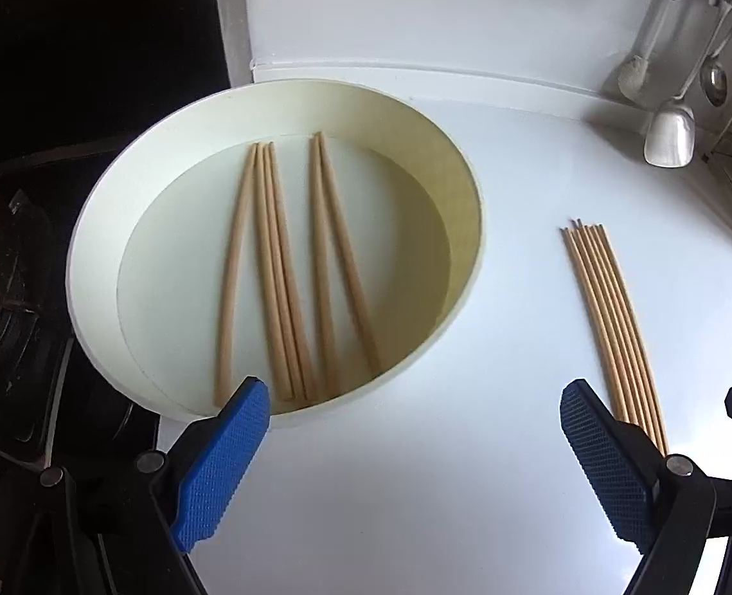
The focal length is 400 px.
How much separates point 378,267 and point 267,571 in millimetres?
217

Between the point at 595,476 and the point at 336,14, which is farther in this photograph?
the point at 336,14

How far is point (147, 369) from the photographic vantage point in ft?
0.761

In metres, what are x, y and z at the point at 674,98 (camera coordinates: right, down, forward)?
(0.367, -0.240, 0.323)

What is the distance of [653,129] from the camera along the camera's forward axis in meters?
0.348

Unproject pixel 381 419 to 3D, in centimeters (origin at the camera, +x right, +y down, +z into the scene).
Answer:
(0.9, 7.8, 24.6)

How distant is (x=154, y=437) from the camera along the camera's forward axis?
233mm

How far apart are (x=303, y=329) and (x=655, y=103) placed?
532mm

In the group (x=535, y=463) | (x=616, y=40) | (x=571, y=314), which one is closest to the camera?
(x=535, y=463)

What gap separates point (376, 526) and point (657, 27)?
0.573m

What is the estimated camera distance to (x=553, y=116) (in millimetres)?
426

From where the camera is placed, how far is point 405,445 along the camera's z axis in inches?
9.34

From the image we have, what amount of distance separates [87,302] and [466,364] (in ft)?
0.857

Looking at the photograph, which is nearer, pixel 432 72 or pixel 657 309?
pixel 657 309

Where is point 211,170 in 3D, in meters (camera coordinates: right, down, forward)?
(-0.141, -0.110, 0.323)

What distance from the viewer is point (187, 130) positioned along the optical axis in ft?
0.984

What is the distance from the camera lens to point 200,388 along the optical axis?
227mm

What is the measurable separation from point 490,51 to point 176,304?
1.362 feet

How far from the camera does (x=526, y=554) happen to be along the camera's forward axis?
0.197 meters

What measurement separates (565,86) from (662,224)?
0.213 meters

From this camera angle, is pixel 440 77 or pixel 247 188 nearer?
pixel 247 188

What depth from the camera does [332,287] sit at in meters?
0.265

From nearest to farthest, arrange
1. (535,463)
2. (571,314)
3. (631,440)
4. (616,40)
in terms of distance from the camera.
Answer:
(631,440)
(535,463)
(571,314)
(616,40)
